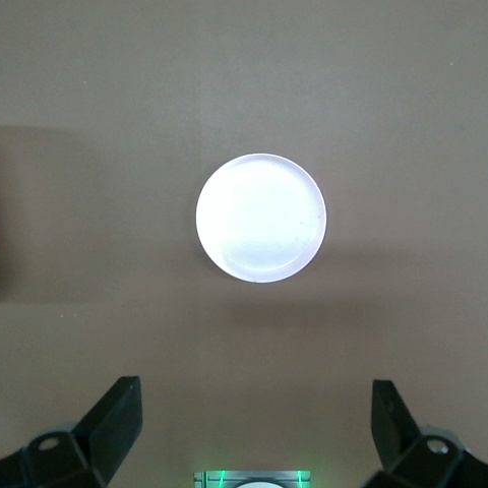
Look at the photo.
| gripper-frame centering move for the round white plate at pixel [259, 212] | Left: 24 mm, then up: 59 mm |
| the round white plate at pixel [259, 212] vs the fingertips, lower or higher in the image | Higher |
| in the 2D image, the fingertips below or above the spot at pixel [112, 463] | Above |
